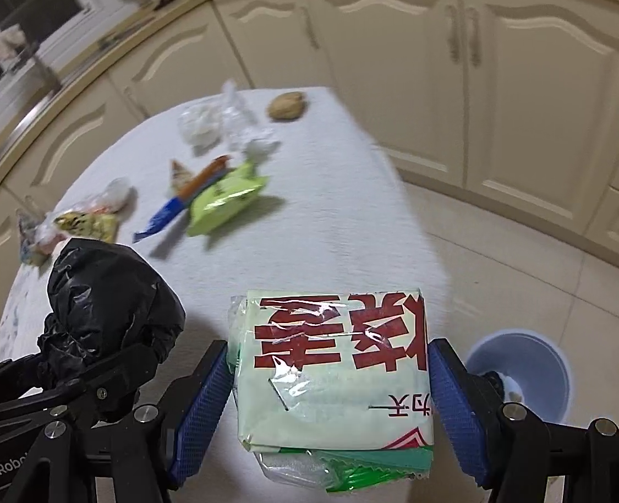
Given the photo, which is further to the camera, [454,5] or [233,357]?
[454,5]

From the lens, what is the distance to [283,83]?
1024 millimetres

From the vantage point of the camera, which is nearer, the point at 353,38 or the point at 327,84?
the point at 353,38

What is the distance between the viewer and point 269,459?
0.09m

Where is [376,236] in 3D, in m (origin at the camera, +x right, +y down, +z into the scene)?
(0.040, -0.009, 0.203)

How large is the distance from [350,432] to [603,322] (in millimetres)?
971

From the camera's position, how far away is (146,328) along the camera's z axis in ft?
0.45

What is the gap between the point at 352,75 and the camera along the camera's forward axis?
2.727 ft

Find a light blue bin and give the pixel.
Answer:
(521, 374)

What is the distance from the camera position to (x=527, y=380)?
59.7cm

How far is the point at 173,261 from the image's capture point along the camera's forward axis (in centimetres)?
25.6

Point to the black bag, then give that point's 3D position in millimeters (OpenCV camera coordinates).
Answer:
(109,302), at (-86, 22, 126)

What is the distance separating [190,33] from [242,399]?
1.10 metres

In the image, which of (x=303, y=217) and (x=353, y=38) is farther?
(x=353, y=38)

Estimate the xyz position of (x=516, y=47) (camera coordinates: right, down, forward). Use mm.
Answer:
(394, -399, 476)

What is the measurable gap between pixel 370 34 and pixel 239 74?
0.55 meters

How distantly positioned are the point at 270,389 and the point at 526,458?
0.235 ft

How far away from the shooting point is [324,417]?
0.09 meters

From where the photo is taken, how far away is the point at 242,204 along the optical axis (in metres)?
0.24
